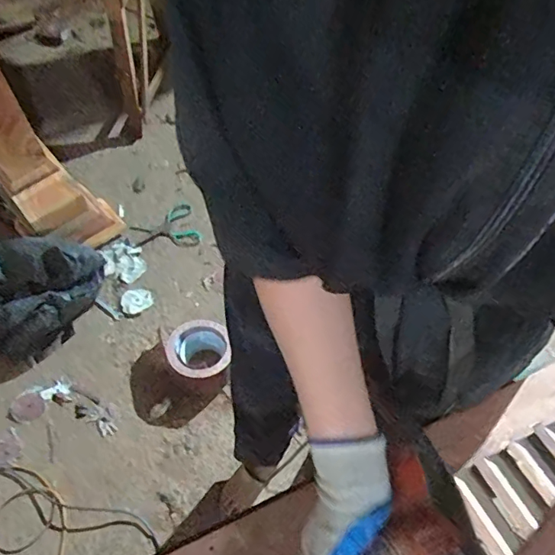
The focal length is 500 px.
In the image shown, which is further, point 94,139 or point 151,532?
point 94,139

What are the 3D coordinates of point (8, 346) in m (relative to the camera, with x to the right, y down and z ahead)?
(-0.715, 0.185, 1.270)

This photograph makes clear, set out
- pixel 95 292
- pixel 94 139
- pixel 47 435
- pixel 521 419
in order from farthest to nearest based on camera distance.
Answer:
pixel 94 139
pixel 95 292
pixel 47 435
pixel 521 419

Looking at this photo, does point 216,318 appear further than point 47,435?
Yes

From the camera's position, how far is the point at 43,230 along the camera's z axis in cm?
148.6

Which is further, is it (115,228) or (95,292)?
(115,228)

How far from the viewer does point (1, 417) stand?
1246 millimetres

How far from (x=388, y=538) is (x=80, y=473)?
1.045m

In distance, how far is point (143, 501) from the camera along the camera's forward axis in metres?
1.155

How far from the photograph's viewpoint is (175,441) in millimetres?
1247

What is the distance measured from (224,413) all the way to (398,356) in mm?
915

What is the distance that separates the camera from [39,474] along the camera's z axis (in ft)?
3.894

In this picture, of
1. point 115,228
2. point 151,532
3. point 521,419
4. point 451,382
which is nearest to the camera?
point 451,382

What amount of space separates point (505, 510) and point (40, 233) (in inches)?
54.61

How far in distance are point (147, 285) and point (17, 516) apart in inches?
28.11

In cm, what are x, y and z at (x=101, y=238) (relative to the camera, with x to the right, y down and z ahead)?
(-56.2, -12.1, 156.4)

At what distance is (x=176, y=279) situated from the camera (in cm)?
154.4

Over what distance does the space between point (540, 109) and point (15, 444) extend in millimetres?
1373

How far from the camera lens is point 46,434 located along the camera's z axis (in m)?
1.240

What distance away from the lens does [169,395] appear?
4.356 feet

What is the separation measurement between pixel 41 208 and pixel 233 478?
3.172ft

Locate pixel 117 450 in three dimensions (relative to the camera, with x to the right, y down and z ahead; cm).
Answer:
(-41.5, 44.9, 123.1)

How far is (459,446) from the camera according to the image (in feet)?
1.780
